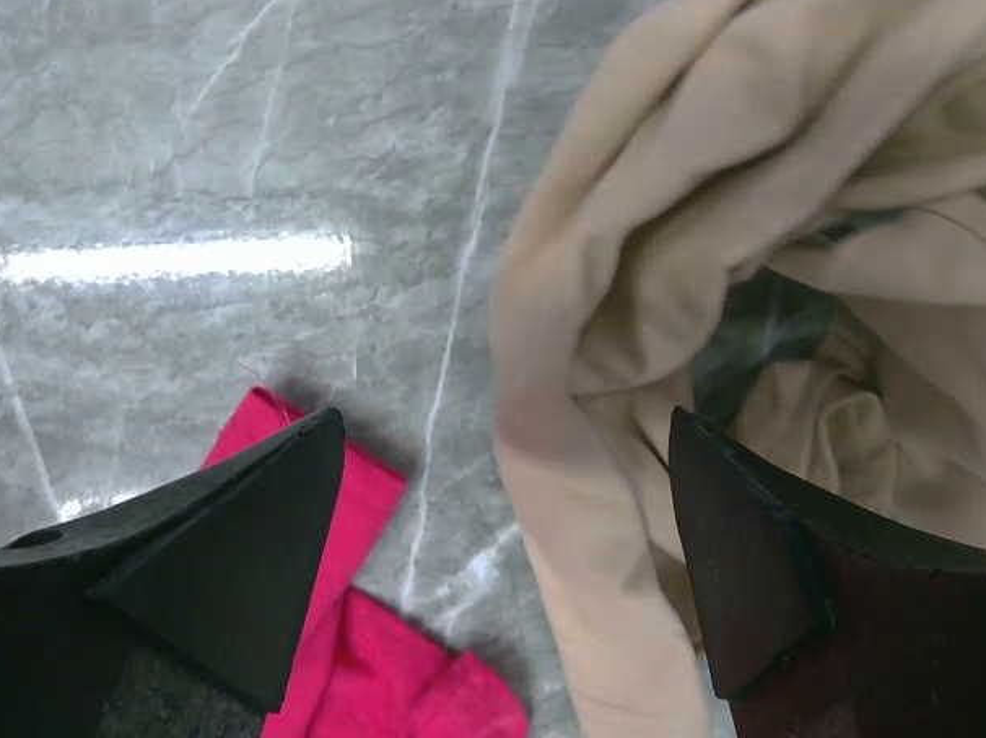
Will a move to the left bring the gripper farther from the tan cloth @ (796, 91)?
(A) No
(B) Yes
B
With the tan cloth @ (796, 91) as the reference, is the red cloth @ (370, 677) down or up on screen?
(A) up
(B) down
B
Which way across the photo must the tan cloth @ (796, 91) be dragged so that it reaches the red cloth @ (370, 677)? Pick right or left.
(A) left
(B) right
A
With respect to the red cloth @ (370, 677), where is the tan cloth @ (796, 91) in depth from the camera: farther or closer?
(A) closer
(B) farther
A
